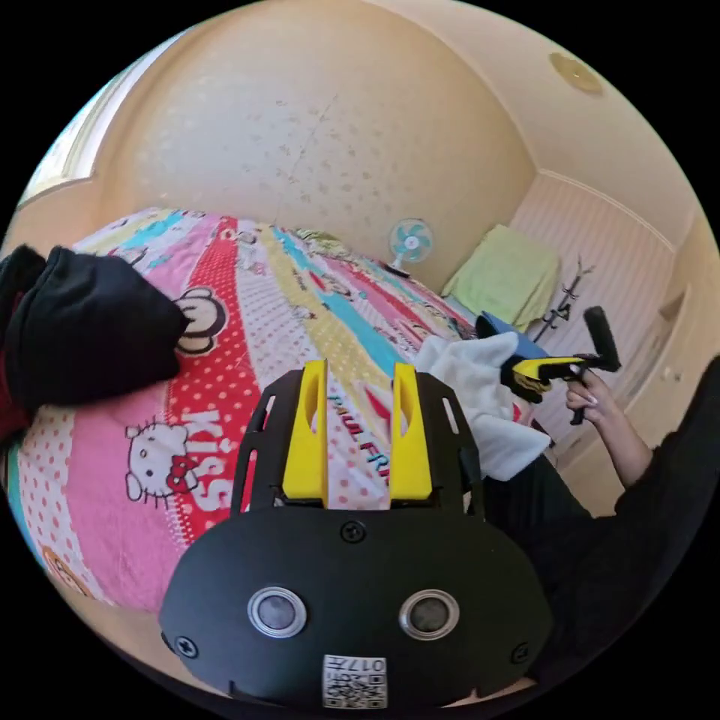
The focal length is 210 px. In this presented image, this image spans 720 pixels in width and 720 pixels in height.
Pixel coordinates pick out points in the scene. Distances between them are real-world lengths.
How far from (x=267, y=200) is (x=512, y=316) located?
96.35 inches

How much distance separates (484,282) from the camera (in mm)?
2094

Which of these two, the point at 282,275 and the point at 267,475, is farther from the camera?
the point at 282,275

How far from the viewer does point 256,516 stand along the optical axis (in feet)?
0.15

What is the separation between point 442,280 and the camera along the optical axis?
233.4 cm

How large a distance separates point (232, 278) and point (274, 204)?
120.9 cm

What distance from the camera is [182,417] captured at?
0.17m

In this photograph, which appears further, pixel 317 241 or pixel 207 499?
pixel 317 241

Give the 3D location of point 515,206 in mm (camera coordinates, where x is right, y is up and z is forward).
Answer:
(2016, 2127, 1863)

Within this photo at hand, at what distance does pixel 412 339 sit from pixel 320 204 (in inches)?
54.07

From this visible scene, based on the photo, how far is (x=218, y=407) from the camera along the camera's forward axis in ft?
0.64

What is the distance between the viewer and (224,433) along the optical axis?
177mm

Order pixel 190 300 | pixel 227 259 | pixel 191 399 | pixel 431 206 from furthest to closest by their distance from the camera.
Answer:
pixel 431 206 → pixel 227 259 → pixel 190 300 → pixel 191 399

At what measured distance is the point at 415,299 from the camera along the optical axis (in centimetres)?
112.2

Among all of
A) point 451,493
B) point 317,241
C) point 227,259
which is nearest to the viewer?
point 451,493

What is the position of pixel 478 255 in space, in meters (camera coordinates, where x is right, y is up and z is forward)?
(1.393, 1.351, 2.126)

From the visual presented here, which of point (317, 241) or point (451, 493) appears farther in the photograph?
point (317, 241)

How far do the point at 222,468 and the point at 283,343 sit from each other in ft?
0.74

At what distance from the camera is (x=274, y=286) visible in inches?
19.76

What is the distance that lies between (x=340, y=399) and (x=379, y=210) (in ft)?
5.93

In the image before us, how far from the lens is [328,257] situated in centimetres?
109.4

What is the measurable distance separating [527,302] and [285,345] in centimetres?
246.8

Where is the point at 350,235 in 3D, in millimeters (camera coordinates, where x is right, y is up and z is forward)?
(-105, 1084, 1553)
